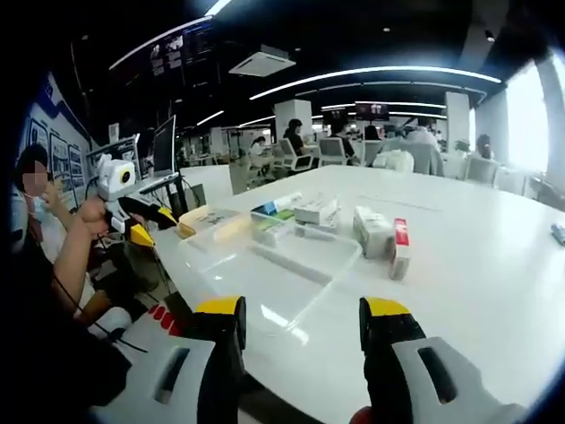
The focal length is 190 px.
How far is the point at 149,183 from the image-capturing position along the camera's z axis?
634 millimetres

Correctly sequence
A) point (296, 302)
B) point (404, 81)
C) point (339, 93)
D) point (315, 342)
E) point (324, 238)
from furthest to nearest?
point (339, 93) > point (404, 81) > point (324, 238) > point (296, 302) > point (315, 342)

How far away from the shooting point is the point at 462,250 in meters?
0.25

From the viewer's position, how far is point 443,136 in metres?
3.15

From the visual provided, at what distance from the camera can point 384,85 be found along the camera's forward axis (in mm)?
3519

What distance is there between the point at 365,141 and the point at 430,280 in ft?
8.14

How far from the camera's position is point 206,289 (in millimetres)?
269

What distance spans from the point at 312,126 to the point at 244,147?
1940 mm

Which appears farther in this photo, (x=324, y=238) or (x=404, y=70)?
(x=404, y=70)

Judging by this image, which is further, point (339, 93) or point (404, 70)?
point (339, 93)

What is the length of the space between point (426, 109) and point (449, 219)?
194.58 inches

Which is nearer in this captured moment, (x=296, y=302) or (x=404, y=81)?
(x=296, y=302)

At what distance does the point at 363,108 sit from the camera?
298.7 centimetres

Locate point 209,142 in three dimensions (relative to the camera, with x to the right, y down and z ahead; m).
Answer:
(-2.139, -1.968, 4.938)

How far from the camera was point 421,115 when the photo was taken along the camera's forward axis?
3380 mm

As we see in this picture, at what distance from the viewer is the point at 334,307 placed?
0.21m

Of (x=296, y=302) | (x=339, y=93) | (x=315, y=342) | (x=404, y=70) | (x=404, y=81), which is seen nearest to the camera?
(x=315, y=342)

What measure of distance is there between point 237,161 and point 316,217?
16.312 feet

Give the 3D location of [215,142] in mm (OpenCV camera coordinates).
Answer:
(-1958, -1970, 4989)

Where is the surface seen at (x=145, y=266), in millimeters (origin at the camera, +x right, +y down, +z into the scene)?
(-1506, 574, 1613)

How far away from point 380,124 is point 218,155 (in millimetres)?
4142

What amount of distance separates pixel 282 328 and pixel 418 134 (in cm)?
305.0

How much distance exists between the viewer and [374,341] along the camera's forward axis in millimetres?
61
